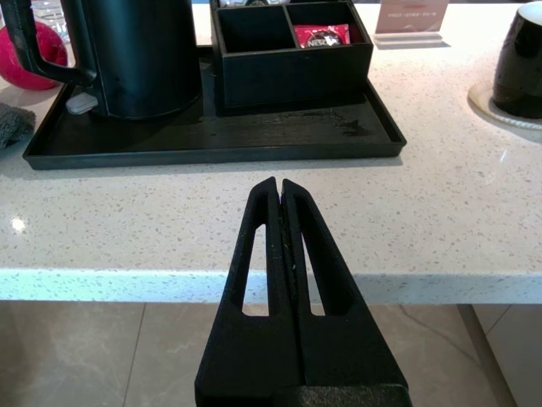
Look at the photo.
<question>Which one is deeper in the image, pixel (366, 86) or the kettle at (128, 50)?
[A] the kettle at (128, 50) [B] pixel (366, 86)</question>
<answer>B</answer>
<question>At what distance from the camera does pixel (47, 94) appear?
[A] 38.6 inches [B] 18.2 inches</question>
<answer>B</answer>
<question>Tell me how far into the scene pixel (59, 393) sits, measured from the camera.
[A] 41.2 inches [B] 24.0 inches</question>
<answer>A</answer>
